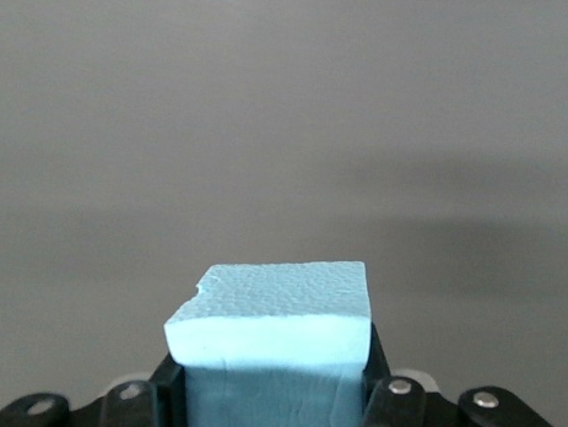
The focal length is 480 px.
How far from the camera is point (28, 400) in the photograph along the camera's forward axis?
115 millimetres

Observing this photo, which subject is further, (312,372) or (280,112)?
(280,112)

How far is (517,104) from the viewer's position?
15.43 inches

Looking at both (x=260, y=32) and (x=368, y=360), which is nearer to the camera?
(x=368, y=360)

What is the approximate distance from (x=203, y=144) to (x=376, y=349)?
0.326m

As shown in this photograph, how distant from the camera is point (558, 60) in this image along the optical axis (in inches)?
14.84

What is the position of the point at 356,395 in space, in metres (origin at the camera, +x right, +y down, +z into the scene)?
(0.019, 0.047, 0.125)

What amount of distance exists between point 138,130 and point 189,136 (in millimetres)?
47

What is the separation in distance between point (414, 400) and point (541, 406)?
46.4 cm

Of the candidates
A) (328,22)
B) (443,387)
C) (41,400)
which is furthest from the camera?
(443,387)

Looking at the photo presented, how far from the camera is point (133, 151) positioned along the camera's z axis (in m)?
0.441

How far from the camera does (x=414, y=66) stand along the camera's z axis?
1.284 feet

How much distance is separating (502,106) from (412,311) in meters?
0.209

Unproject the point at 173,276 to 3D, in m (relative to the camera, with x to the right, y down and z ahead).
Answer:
(-0.108, 0.061, 0.477)

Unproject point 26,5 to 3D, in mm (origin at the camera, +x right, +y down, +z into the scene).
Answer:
(-221, -179, 410)

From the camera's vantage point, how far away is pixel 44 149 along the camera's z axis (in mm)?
450

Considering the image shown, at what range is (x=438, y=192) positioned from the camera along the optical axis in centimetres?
42.3

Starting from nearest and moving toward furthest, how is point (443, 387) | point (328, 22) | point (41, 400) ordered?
point (41, 400), point (328, 22), point (443, 387)

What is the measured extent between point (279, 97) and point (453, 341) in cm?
29.1

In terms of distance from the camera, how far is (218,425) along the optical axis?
132 millimetres

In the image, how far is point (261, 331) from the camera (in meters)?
0.123

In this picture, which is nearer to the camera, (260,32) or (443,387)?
(260,32)

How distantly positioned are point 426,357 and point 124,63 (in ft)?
1.311
